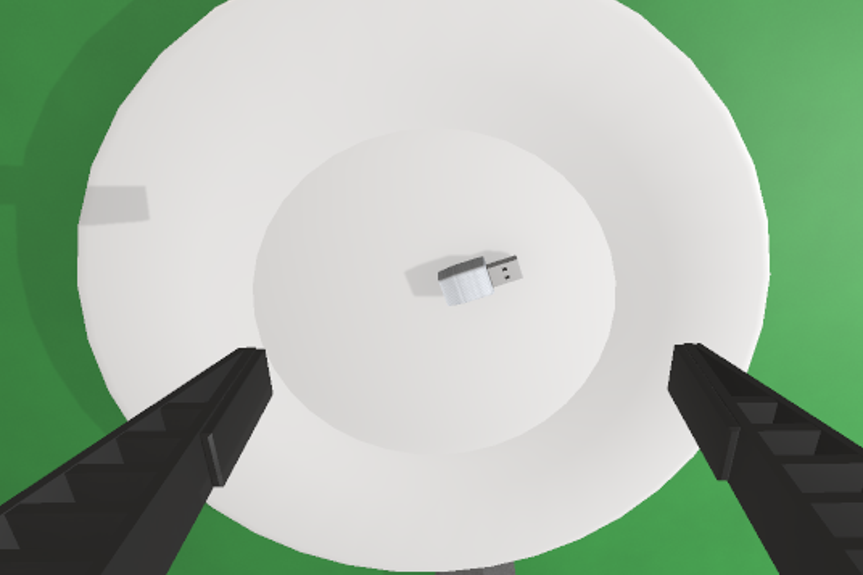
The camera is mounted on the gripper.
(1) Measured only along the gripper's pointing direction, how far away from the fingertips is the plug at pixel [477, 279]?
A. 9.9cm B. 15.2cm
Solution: A. 9.9cm
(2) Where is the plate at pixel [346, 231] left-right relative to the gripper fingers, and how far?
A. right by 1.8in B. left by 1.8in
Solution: B. left by 1.8in
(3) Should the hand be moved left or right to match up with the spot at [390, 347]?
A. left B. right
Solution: A. left
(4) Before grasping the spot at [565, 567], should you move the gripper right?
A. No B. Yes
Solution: B. Yes
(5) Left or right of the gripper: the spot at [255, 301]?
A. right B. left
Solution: B. left
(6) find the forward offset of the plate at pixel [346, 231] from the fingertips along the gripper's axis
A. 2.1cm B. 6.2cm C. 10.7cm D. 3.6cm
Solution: C. 10.7cm
